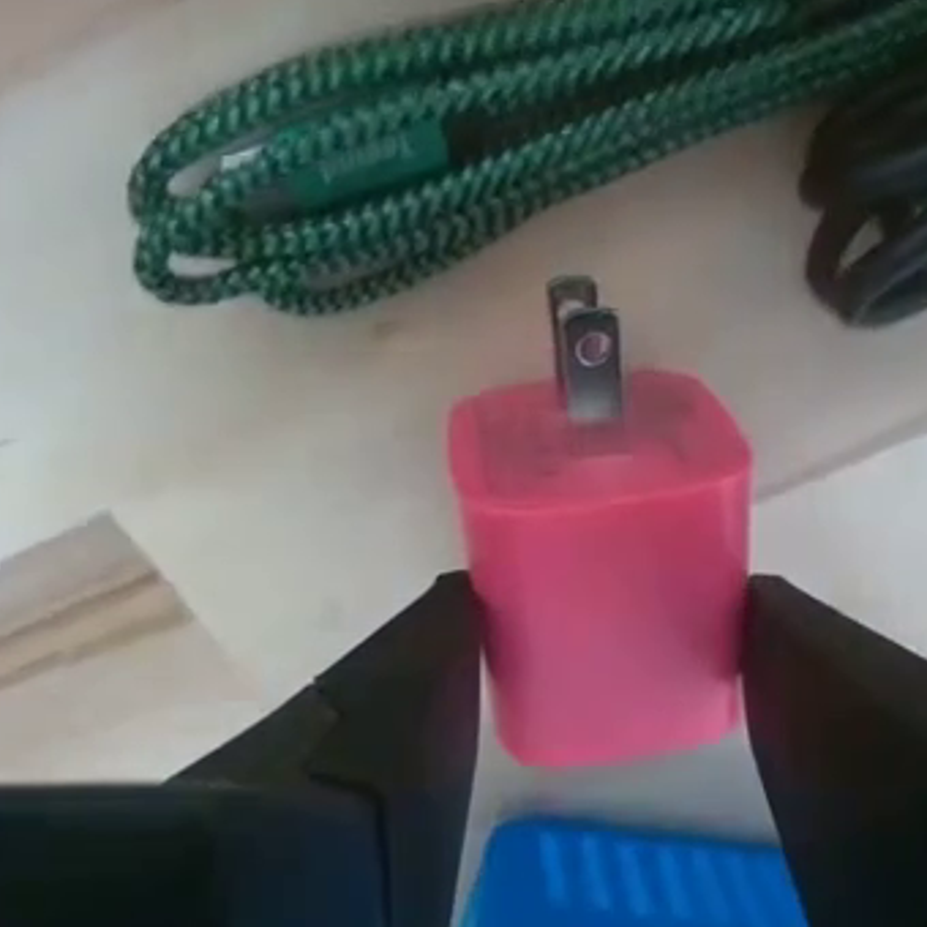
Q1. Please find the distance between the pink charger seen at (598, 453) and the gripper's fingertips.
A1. 0.9 inches

